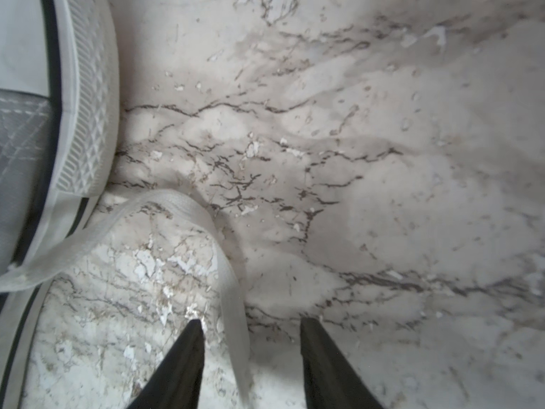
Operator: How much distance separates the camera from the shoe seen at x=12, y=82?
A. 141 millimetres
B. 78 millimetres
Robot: B. 78 millimetres
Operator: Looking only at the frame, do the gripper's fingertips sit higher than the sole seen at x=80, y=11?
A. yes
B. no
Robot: B. no
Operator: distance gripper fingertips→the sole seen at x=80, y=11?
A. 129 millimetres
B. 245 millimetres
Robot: A. 129 millimetres
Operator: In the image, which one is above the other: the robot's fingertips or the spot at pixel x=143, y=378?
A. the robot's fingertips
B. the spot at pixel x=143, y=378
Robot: A. the robot's fingertips
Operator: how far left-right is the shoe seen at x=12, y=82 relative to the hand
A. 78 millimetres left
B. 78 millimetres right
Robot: A. 78 millimetres left
